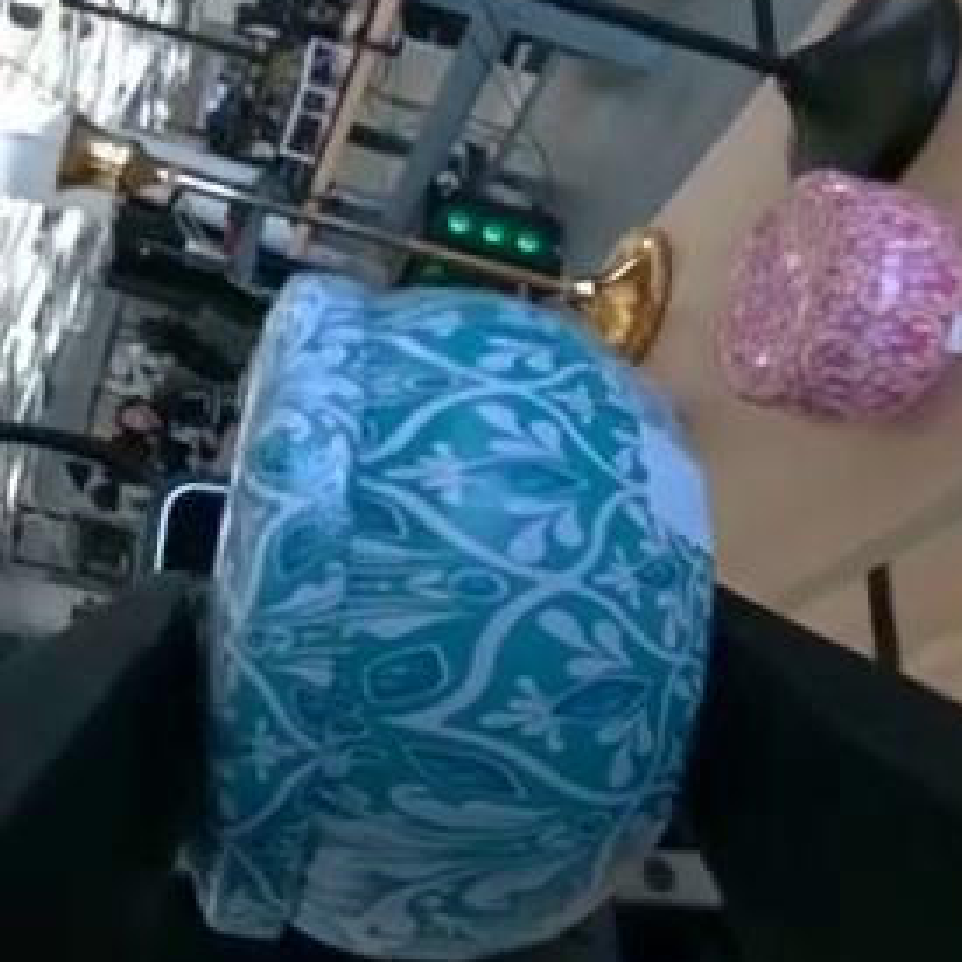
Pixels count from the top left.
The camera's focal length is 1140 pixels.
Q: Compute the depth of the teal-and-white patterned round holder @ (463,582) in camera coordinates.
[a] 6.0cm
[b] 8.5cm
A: b
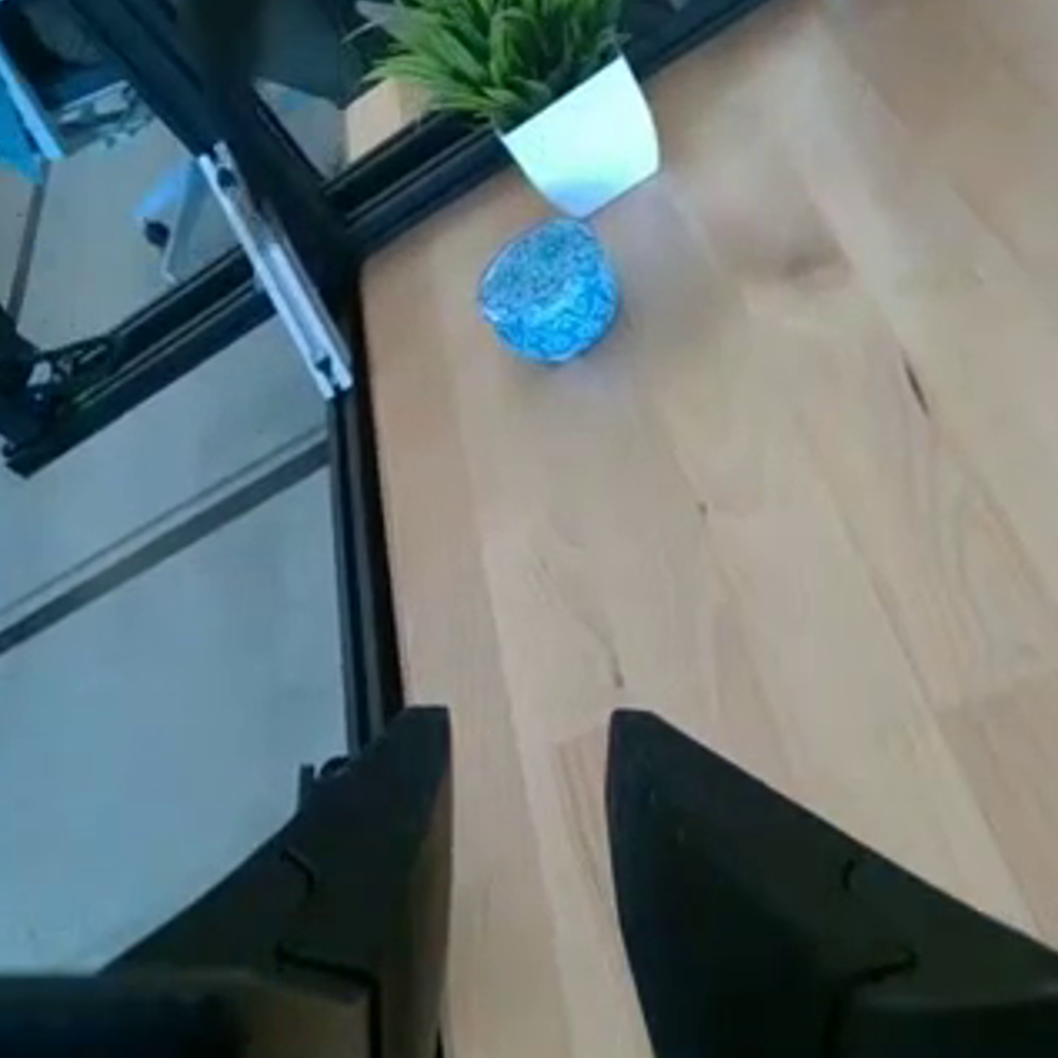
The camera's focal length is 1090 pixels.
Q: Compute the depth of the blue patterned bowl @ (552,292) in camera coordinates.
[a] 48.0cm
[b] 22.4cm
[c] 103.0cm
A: a
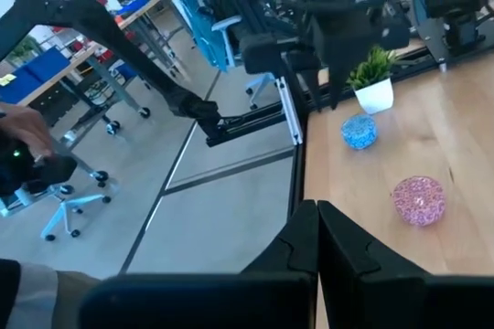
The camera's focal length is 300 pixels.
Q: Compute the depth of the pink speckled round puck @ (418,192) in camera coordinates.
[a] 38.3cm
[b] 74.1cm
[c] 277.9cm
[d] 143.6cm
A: a
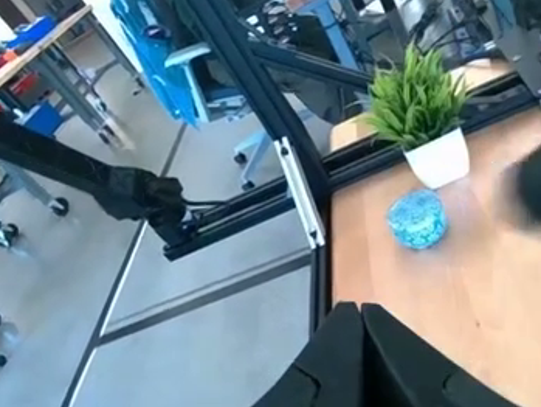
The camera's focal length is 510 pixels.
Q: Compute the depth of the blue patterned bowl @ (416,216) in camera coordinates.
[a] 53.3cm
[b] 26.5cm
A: a
